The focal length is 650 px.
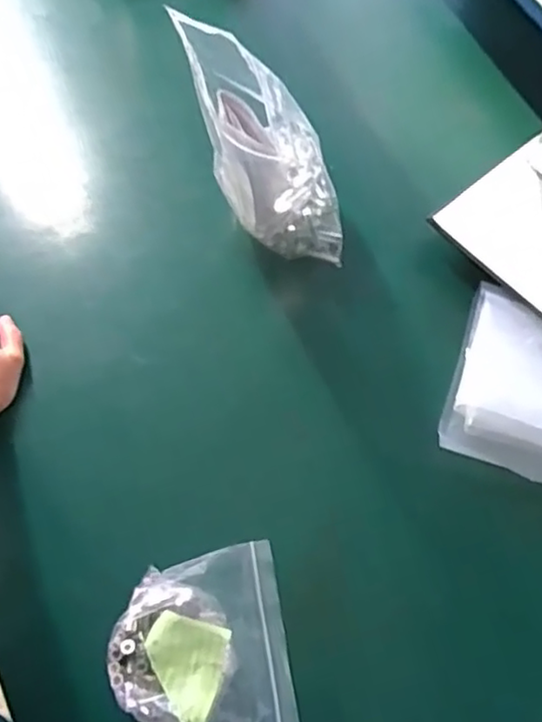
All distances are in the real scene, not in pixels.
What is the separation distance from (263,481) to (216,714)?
20.9cm

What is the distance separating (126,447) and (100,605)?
0.140 metres

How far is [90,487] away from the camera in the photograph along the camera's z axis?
58.4cm

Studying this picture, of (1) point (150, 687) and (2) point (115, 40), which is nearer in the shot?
(1) point (150, 687)

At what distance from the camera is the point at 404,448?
59.9 centimetres

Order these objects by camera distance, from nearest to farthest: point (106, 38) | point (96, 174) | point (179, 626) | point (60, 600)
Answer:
point (179, 626) < point (60, 600) < point (96, 174) < point (106, 38)

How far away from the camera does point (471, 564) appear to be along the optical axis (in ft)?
1.838

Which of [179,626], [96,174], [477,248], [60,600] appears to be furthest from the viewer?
[96,174]

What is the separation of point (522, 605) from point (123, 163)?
602 millimetres

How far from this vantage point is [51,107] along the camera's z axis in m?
0.774

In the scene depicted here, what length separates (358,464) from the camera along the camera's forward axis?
0.601m

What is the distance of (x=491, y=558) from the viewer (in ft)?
1.830

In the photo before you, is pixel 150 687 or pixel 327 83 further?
pixel 327 83

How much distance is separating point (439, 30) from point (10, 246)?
60.0 centimetres

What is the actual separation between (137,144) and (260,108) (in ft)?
0.588

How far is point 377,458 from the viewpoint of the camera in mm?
600

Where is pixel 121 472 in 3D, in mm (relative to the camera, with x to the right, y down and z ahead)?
(-134, 104, 595)

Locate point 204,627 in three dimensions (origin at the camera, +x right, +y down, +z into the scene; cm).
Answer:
(-4.7, 19.7, 46.7)

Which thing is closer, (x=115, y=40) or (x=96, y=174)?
(x=96, y=174)

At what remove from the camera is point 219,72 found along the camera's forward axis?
1.977 ft

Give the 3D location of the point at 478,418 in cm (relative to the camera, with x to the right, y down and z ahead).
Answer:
(19.2, 5.6, 58.6)

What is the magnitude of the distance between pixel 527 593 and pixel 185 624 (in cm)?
29.4

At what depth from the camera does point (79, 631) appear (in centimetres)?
52.8
